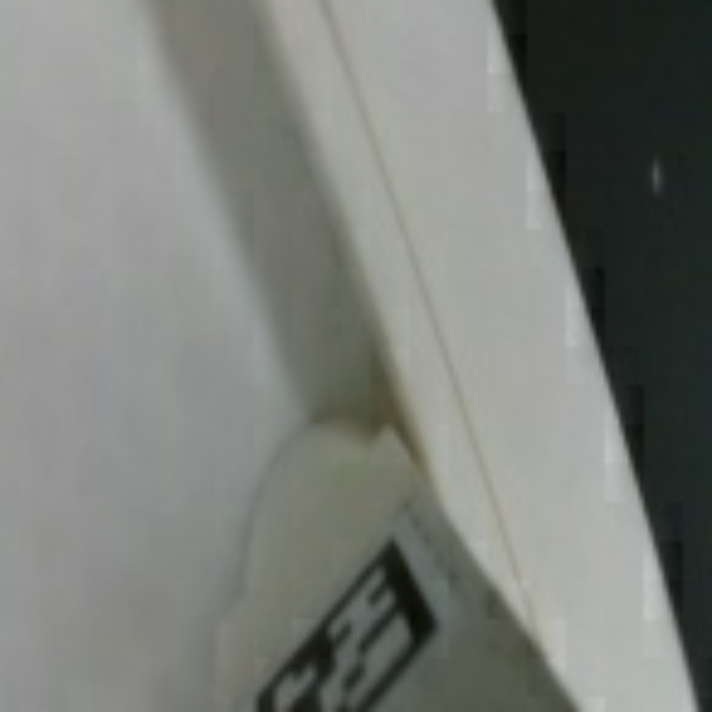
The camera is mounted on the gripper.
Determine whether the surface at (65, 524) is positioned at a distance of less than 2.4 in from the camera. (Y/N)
N.
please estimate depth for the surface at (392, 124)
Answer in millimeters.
114 mm.
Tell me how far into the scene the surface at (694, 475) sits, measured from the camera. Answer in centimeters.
16.0 cm.
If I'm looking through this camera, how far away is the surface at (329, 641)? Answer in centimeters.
9.2 cm.
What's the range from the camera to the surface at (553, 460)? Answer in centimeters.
12.3 cm.
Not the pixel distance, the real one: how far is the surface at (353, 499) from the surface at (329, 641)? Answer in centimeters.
2.4 cm.
